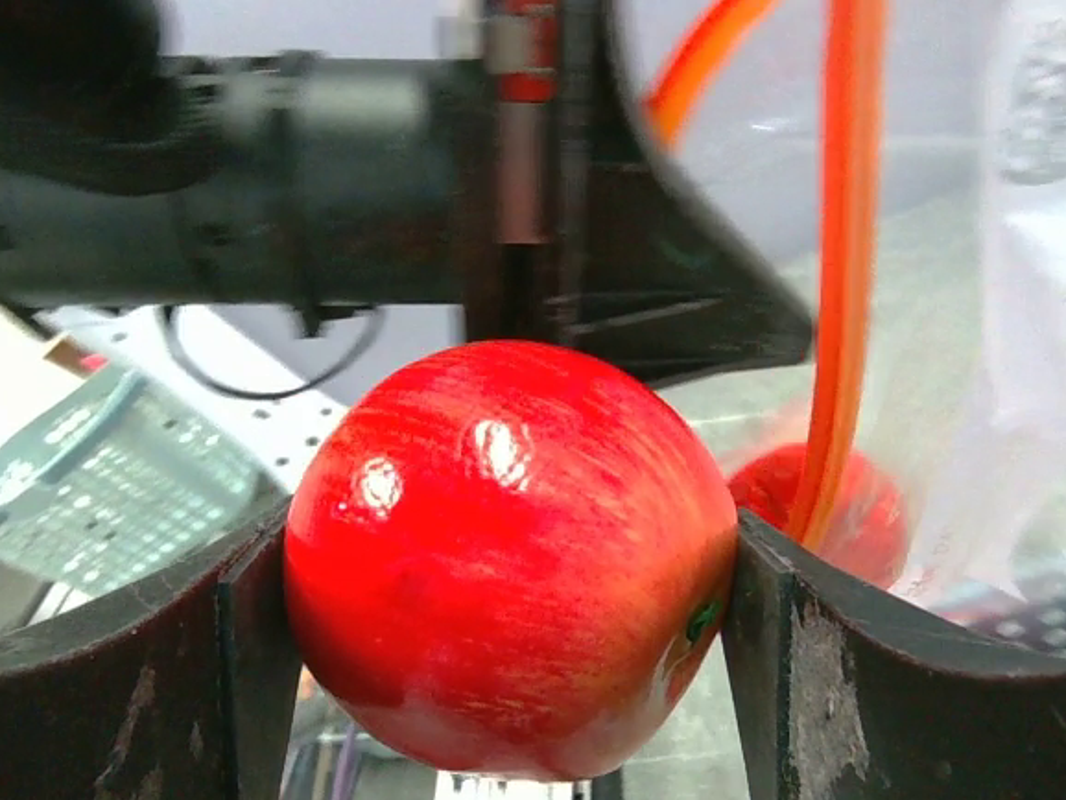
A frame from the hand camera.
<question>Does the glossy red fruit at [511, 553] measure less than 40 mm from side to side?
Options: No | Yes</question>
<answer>No</answer>
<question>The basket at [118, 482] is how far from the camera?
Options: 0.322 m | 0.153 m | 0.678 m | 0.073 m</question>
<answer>0.678 m</answer>
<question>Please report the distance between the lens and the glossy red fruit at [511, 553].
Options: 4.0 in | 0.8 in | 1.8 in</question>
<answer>4.0 in</answer>
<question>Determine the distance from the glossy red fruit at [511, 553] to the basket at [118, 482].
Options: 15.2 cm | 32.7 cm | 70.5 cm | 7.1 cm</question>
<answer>70.5 cm</answer>
